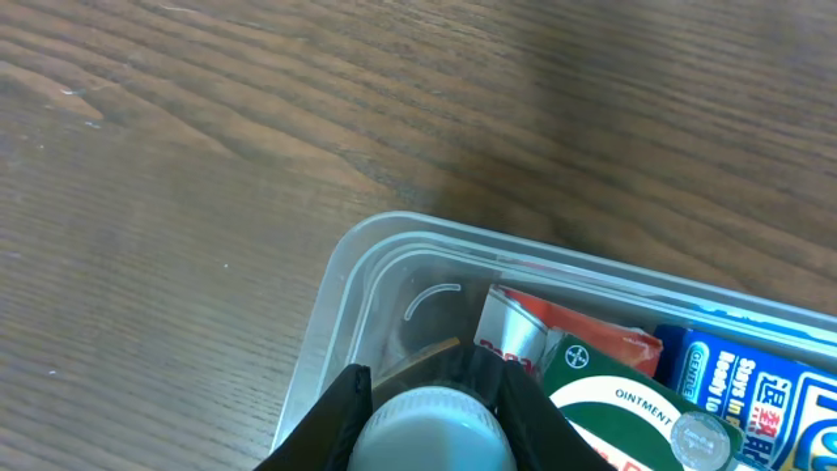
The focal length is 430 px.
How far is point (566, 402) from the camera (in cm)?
14.9
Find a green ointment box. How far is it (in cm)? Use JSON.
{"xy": [615, 399], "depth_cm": 14.5}
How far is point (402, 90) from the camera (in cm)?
22.1
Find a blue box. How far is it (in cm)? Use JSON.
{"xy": [752, 380], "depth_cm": 16.8}
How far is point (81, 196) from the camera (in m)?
0.220
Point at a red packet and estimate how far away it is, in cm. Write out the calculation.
Location: (595, 338)
Opposite edges: (516, 290), (658, 359)
Size in the image = sqrt((658 - 516)^2 + (359 - 290)^2) = 158 px
Actual size: about 6.5 cm
Depth = focal length * actual size / size in the image = 430 * 6.5 / 158 = 17.7 cm
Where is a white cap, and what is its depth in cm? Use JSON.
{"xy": [429, 435], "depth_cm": 7.2}
